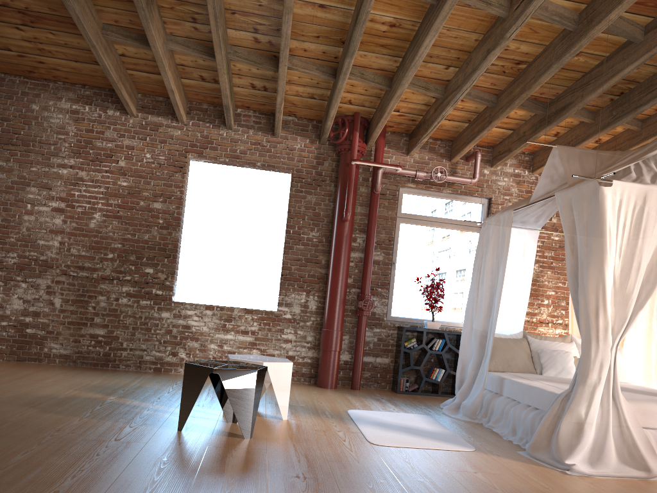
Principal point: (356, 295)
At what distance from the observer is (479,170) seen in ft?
23.7

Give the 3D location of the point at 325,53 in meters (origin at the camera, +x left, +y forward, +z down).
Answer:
(0.32, 5.56, -2.37)

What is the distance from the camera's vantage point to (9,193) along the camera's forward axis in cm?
668

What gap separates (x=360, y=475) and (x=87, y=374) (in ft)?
13.6

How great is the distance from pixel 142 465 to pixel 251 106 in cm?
509

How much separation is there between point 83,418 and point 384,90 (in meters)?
4.45

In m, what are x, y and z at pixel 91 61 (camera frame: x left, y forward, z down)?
(2.90, 6.17, -2.55)

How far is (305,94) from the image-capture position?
257 inches

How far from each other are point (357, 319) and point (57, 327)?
142 inches

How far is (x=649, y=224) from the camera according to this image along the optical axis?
411 centimetres

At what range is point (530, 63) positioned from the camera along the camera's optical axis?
5.38 meters

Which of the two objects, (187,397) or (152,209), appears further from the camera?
(152,209)

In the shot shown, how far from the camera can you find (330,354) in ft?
22.8

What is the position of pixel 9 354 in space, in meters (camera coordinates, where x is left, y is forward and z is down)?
(4.09, 6.66, 0.69)

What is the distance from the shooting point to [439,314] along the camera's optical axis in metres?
7.61

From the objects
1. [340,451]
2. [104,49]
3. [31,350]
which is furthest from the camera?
[31,350]

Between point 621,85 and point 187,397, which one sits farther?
point 621,85

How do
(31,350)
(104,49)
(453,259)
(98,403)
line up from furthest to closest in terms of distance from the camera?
(453,259), (31,350), (104,49), (98,403)

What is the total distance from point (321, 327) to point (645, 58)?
4.51 m

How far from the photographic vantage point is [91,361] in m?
6.81

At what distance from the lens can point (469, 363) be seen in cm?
614

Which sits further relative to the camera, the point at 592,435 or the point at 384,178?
the point at 384,178

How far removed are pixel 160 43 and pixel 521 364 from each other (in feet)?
15.6
